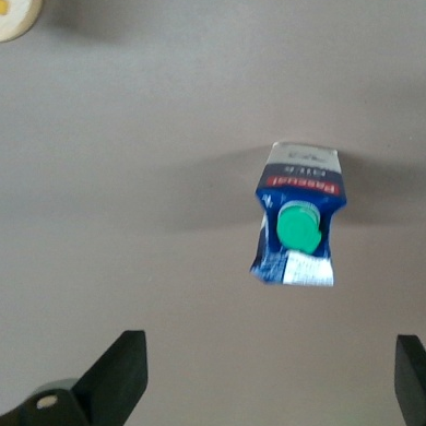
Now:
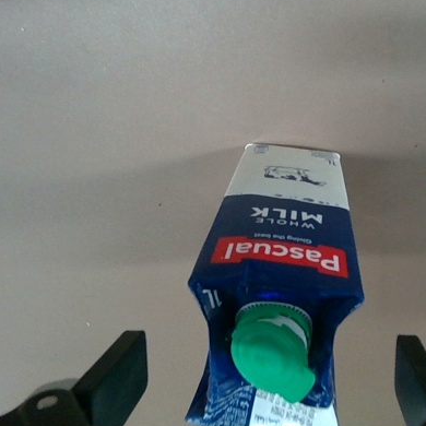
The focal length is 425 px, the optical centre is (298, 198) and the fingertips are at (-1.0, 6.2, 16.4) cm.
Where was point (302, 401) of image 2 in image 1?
[313, 253]
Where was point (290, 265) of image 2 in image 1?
[307, 188]
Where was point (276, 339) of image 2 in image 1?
[300, 219]
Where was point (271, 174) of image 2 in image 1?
[293, 155]
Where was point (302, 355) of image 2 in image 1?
[314, 227]
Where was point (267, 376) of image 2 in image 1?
[295, 238]
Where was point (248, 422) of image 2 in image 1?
[283, 273]
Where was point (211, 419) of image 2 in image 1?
[264, 269]
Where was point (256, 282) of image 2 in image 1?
[289, 194]
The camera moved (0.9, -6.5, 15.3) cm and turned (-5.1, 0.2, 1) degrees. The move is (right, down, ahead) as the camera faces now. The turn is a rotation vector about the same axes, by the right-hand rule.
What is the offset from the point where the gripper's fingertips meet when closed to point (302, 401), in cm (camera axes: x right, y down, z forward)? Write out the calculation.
Match in image 1: (313, 253)
Lens distortion: small
With the camera's turn undone = (313, 253) rotated by (5.1, -0.2, -1) degrees = (312, 215)
Parallax in y = 215 - 401 = -186 px
Pixels from centre = 215 - 198 = 17 px
Depth = (focal length · move down - pixels from centre · move ahead) / parallax = (425 · (-6.5) - 17 · 15.3) / (-186) = (-2762.5 - 260.1) / (-186) = -3022.6 / (-186) = 16.3 cm
Right of the camera = (x - centre x) · depth / focal length = (302 - 298) · 16.3 / 425 = 0.2 cm
Down from the camera = (y - centre y) · depth / focal length = (401 - 198) · 16.3 / 425 = 7.8 cm
Offset = (right, down, depth) - fingertips = (0.2, 7.8, 16.3) - (-1.0, 6.2, 16.4) = (1.2, 1.6, -0.1) cm
Between the fingers? maybe
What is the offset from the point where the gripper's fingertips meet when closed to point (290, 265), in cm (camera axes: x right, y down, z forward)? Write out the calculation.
Match in image 1: (307, 188)
Lens distortion: small
With the camera's turn undone = (307, 188) rotated by (5.1, -0.2, -1) degrees = (305, 150)
Parallax in y = 150 - 265 = -115 px
Pixels from centre = 150 - 198 = -48 px
Depth = (focal length · move down - pixels from centre · move ahead) / parallax = (425 · (-6.5) - (-48) · 15.3) / (-115) = (-2762.5 - (-734.4)) / (-115) = -2028.1 / (-115) = 17.6 cm
Right of the camera = (x - centre x) · depth / focal length = (290 - 298) · 17.6 / 425 = -0.3 cm
Down from the camera = (y - centre y) · depth / focal length = (265 - 198) · 17.6 / 425 = 2.8 cm
Offset = (right, down, depth) - fingertips = (-0.3, 2.8, 17.6) - (-1.0, 6.2, 16.4) = (0.7, -3.4, 1.2) cm
Between the fingers? no
